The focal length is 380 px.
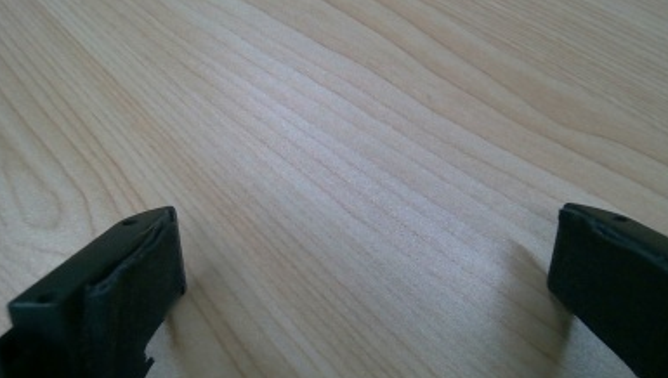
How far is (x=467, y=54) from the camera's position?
0.133 metres

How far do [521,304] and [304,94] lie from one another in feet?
0.287

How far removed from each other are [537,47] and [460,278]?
3.63 inches

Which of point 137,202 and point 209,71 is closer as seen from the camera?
point 137,202

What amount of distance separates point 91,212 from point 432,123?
0.103 m

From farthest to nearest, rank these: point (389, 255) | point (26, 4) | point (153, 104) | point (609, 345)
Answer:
point (26, 4) → point (153, 104) → point (389, 255) → point (609, 345)

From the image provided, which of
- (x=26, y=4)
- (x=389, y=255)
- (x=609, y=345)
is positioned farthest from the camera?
(x=26, y=4)

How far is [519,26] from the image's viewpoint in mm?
139

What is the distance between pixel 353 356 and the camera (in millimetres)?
88

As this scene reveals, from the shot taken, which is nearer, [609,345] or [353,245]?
[609,345]

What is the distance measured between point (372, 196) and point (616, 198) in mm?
70

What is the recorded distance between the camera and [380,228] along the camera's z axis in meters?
0.102

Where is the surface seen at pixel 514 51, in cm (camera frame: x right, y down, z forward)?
(6.4, -4.9, 13.4)

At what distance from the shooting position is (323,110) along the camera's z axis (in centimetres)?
12.1

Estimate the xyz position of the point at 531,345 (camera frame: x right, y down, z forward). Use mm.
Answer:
(47, 37, 89)

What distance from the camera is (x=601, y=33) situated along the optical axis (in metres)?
0.138

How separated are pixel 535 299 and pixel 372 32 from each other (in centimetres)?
10.2

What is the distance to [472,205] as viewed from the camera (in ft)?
0.347

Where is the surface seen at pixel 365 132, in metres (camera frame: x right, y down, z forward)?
(0.010, -0.017, 0.117)

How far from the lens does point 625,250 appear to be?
2.57 inches

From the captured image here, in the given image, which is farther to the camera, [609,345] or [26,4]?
[26,4]

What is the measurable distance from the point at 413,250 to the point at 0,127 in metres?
0.132

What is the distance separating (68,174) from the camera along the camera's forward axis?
10.9 cm
